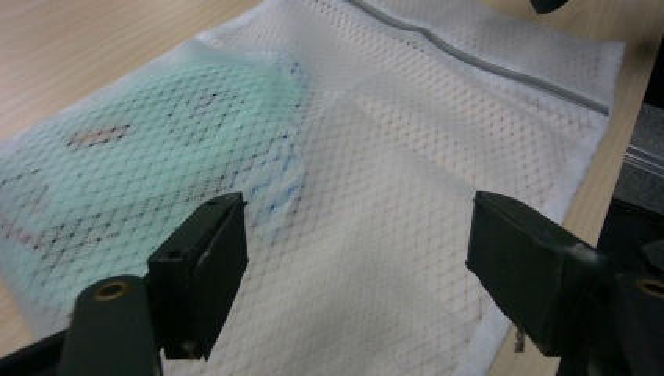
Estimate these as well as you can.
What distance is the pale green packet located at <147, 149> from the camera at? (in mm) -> about 181 millimetres
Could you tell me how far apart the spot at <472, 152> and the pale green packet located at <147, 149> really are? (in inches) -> about 7.4 inches
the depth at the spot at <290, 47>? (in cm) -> about 26.9 centimetres
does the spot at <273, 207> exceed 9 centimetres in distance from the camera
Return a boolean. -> true
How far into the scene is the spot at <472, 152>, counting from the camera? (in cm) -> about 21.1 centimetres
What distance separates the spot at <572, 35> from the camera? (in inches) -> about 11.9 inches
